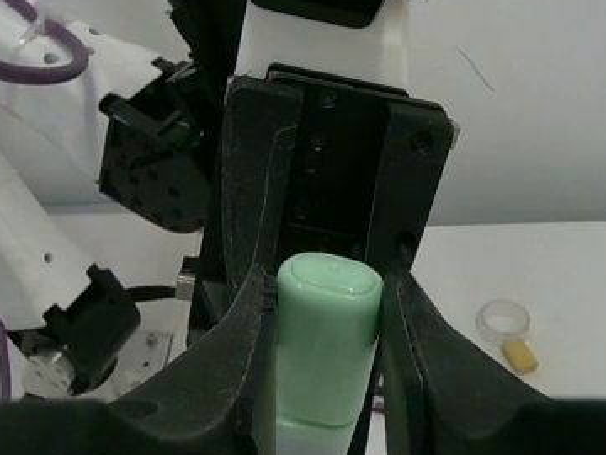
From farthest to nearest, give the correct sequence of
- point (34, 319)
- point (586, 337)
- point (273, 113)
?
point (586, 337), point (34, 319), point (273, 113)

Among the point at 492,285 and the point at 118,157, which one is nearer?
the point at 118,157

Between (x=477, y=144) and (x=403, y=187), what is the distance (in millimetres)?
665

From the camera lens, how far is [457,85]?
78.0 centimetres

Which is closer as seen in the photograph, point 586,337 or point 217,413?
point 217,413

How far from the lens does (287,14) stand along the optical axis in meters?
0.20

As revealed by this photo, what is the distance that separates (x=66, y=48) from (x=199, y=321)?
7.29 inches

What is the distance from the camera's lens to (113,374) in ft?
1.84

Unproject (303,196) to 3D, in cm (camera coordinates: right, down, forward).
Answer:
(0.0, -1.0, 21.6)

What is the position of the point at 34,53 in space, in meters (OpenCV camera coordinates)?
(-0.135, -0.088, 0.334)

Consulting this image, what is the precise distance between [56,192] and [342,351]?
2.763 feet

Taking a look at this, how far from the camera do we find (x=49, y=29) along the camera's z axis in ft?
1.13

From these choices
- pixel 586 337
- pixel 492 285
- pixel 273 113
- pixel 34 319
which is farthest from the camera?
pixel 492 285

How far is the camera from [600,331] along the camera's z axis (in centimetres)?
65.5

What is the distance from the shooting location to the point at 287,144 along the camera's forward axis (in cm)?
19.6

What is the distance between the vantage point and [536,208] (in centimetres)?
89.2

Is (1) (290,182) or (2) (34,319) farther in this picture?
(2) (34,319)

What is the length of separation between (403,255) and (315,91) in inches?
2.26

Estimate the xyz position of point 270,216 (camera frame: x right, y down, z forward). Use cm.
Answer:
(-1.0, -0.3, 19.8)

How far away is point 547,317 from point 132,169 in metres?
0.50

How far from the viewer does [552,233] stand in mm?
774

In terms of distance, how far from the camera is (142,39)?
74.8 cm

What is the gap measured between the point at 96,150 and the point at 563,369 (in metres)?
0.49
